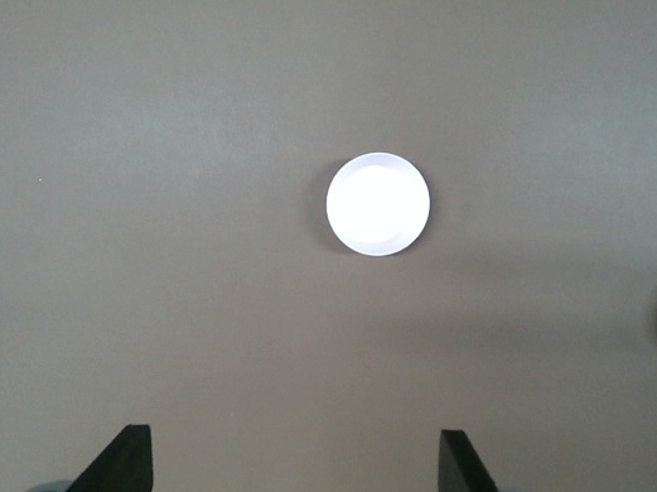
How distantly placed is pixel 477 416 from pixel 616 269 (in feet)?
0.85

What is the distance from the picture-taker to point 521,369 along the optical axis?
0.63m

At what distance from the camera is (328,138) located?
0.61 metres

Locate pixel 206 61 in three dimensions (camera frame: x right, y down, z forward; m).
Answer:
(-0.149, -0.224, 0.603)

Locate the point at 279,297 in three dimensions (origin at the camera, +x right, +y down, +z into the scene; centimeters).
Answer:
(-6.4, 6.7, 63.3)

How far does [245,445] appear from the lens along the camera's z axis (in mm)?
657

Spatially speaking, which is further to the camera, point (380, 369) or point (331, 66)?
point (380, 369)

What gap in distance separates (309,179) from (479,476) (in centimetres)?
52.1

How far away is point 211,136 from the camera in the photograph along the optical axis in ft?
2.01

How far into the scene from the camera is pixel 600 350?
0.62 m

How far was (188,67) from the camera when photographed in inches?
23.82

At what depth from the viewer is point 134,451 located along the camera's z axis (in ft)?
0.44

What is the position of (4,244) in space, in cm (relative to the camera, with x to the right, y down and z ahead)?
(-42.7, -0.2, 63.8)

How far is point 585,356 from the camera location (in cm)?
62.6

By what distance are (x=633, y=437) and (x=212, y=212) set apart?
0.63 metres

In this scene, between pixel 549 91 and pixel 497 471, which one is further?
pixel 497 471

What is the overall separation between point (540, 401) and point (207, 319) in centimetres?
45.3

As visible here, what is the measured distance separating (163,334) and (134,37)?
14.73 inches

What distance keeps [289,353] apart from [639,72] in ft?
1.80

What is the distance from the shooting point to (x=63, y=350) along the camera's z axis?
65.1 cm
